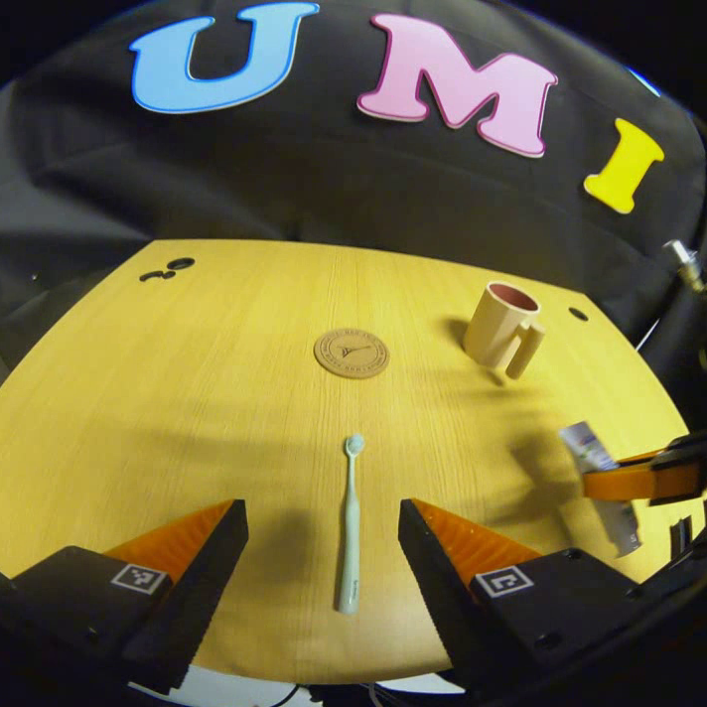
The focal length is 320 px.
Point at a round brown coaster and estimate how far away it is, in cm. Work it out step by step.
Pixel: (352, 353)
Edge pixels: (314, 353), (388, 353)
Apparent size = 388 - 314 = 74 px
Real size ≈ 8.7 cm
Distance from the camera = focal length × real size / apparent size = 320 × 8.7 / 74 = 37.6 cm
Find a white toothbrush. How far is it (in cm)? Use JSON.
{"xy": [348, 602], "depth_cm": 15.5}
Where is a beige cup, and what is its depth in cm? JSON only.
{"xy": [506, 314], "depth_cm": 32.4}
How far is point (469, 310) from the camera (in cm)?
48.5
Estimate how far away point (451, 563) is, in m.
0.09
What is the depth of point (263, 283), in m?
0.47
